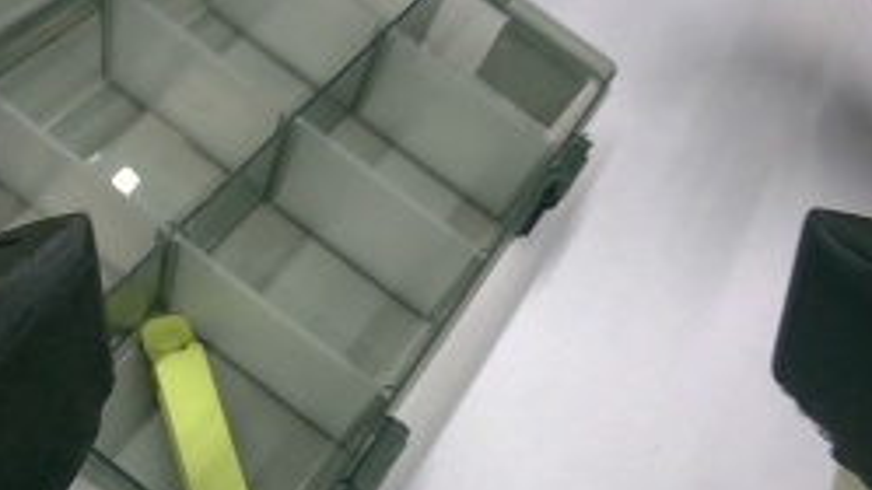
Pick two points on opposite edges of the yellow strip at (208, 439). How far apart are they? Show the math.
Physical size: about 1.3 cm
Endpoints: (174, 450), (228, 433)
Size in pixels = sqrt((228 - 174)^2 + (450 - 433)^2) = 57 px
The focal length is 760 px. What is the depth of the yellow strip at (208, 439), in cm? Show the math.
Distance from the camera = focal length * physical size / size in pixels = 760 * 1.3 / 57 = 17.3 cm
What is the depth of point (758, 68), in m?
0.357
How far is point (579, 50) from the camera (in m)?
0.255
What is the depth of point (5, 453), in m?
0.070
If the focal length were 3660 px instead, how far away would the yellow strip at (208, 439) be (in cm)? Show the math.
Distance from the camera = focal length * physical size / size in pixels = 3660 * 1.3 / 57 = 83.5 cm
